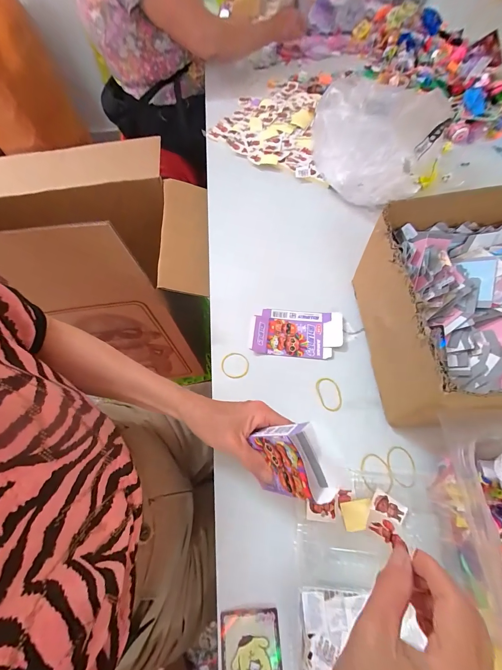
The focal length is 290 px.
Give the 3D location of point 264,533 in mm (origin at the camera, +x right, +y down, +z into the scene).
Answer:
(17, 245, 358)

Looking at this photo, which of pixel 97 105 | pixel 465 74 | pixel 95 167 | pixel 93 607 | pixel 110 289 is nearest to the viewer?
pixel 93 607

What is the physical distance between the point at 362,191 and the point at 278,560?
0.636 meters

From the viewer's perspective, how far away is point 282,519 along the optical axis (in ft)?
1.182

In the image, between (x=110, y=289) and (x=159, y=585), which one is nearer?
(x=159, y=585)

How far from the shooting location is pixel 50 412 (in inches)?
9.51

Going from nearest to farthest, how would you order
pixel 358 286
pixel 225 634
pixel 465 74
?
1. pixel 225 634
2. pixel 358 286
3. pixel 465 74

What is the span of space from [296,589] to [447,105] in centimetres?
80.3

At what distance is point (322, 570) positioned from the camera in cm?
33.1

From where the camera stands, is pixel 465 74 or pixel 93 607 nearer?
pixel 93 607

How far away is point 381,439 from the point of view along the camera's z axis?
39.8 centimetres

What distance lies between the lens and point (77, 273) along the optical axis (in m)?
0.541

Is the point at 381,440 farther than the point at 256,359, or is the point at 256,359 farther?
the point at 256,359

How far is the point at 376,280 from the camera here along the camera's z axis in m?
0.424

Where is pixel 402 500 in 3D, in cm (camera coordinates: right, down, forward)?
(18.9, 20.7, 36.3)

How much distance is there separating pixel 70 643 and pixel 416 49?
1.252 meters

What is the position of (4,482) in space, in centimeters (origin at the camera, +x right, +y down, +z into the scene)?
(-17.7, 10.5, 20.8)

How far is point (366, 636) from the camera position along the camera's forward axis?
17.9 cm

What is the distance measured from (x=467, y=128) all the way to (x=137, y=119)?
948mm

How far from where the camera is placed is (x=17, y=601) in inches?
7.12

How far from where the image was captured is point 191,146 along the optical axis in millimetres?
939

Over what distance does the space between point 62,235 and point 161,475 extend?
0.430 metres

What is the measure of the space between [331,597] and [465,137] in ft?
3.095
